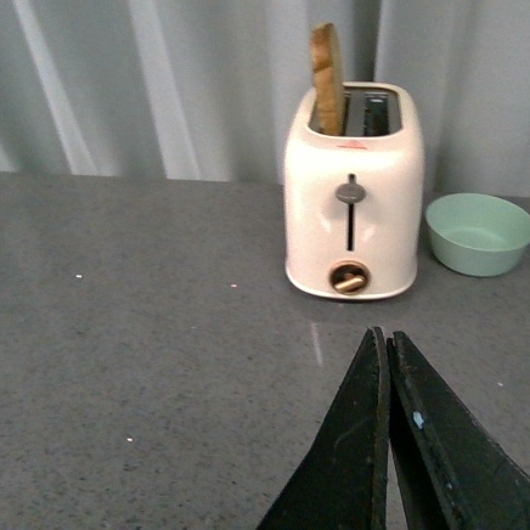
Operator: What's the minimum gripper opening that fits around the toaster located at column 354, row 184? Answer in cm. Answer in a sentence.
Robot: From the image, the width of the toaster located at column 354, row 184 is estimated at 12.3 centimeters.
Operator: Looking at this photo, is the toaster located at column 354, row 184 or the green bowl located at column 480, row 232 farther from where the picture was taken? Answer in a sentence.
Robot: Between the green bowl located at column 480, row 232 and the toaster located at column 354, row 184, the one that lies farther from the camera is the green bowl.
